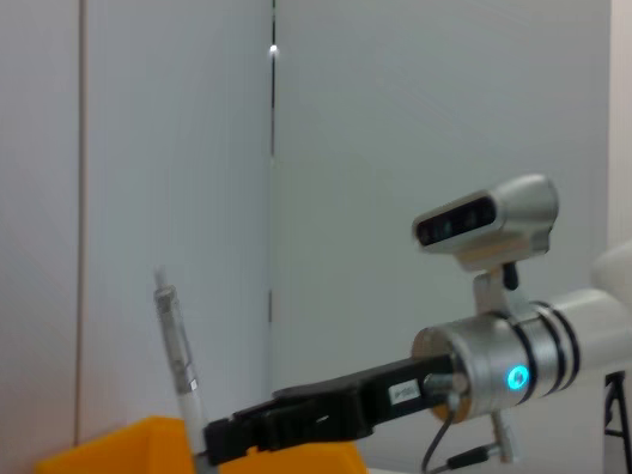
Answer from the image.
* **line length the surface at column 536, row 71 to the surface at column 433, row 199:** 188 millimetres
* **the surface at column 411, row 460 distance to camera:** 912 millimetres
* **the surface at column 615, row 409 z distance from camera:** 2565 millimetres
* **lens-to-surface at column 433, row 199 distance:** 898 millimetres
